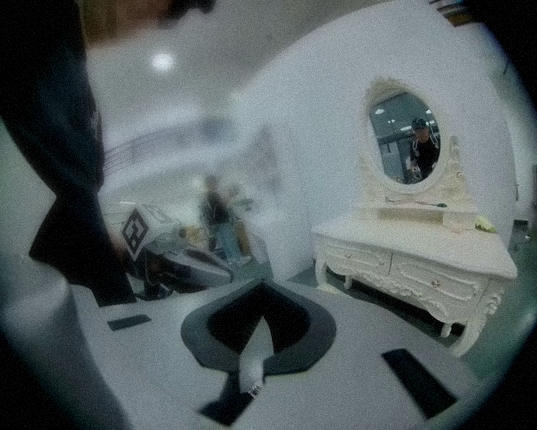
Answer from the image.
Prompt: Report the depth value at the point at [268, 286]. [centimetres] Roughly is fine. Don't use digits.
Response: ten centimetres

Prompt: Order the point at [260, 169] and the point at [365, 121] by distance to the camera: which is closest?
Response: the point at [365, 121]

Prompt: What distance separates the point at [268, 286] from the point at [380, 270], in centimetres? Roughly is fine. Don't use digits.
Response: sixty-three centimetres

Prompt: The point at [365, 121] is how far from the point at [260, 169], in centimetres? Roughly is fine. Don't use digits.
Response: one hundred fifty centimetres

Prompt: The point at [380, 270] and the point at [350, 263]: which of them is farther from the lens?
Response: the point at [350, 263]

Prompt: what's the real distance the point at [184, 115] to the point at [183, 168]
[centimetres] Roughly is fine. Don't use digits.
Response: one hundred seventy-three centimetres

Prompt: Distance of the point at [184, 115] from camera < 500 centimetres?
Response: yes

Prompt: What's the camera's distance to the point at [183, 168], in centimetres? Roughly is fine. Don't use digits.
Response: three hundred one centimetres

